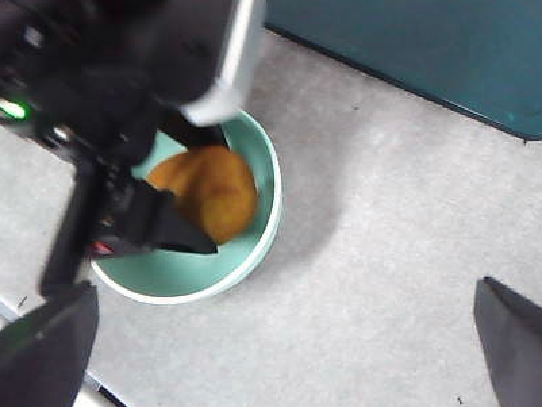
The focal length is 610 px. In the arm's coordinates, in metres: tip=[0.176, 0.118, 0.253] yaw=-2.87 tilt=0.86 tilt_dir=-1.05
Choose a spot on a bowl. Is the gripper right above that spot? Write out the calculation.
Bowl: pixel (157, 276)
Going straight down, the gripper lands at: (402, 394)
Offset right in the picture ~ -0.134 m
Offset up in the picture ~ 0.063 m
Picture right, in the arm's axes = (cos(yaw), sin(yaw)) = (cos(-2.87), sin(-2.87)) = (-0.963, -0.268)
Picture up, in the arm's axes = (-sin(yaw), cos(yaw)) = (0.268, -0.963)
Move = offset right * picture right + offset up * picture up = -0.134 * (-0.963, -0.268) + 0.063 * (0.268, -0.963) = (0.146, -0.025) m
Target = tip + move = (0.176, 0.118) + (0.146, -0.025) = (0.322, 0.093) m
Distance to move = sqrt(0.146**2 + (-0.025)**2) = 0.148 m
Lined up (within 0.02 m)? 0.148 >= 0.02, so no
